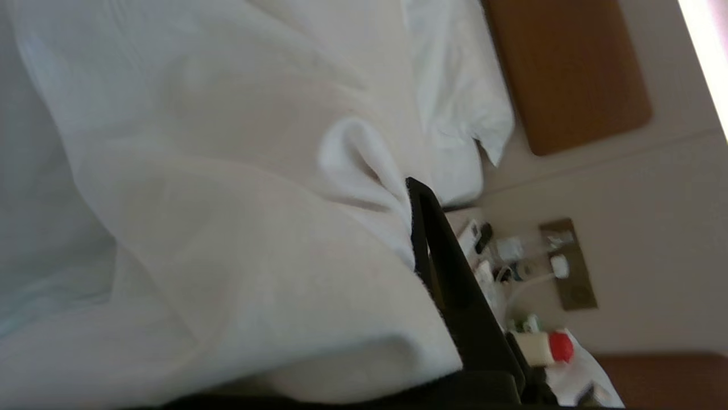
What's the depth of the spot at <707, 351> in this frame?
0.878 metres.

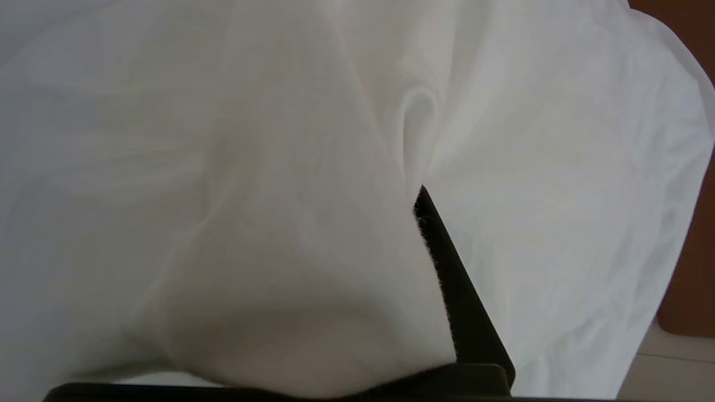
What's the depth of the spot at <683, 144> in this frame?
0.337 metres.

